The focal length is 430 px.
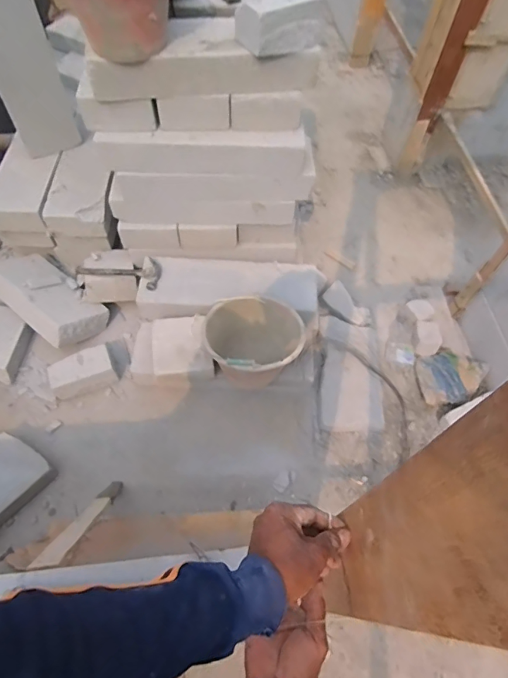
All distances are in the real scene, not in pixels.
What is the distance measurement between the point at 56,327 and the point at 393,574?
1.397 m

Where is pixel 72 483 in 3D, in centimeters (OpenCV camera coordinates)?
(-58.0, 46.2, 137.6)

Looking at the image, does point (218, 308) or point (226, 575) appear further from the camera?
point (218, 308)

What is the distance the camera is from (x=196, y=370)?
4.700ft

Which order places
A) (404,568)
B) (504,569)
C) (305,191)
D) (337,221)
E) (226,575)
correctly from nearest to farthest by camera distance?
(504,569)
(404,568)
(226,575)
(305,191)
(337,221)

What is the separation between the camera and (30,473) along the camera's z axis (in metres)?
1.280

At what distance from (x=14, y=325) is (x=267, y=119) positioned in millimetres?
1101

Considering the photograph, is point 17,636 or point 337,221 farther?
point 337,221

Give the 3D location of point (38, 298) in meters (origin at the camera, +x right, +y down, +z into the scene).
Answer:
(-0.755, -0.142, 1.509)

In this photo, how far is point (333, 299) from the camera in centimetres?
167.6

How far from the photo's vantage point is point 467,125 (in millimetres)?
2015

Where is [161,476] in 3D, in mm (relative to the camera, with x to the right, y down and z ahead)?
(-290, 431, 1355)

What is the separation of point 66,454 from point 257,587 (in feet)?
4.089

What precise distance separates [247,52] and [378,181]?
1207 millimetres

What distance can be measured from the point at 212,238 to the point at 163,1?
0.708 meters

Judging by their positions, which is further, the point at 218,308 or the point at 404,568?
the point at 218,308

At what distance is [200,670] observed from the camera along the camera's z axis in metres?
1.107

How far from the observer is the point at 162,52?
43.32 inches

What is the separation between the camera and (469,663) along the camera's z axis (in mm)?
1232

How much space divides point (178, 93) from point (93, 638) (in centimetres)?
126.2

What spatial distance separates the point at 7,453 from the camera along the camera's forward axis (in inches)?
51.80

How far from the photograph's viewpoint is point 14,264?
1.644 meters

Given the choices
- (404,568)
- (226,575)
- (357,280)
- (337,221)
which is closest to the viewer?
(404,568)
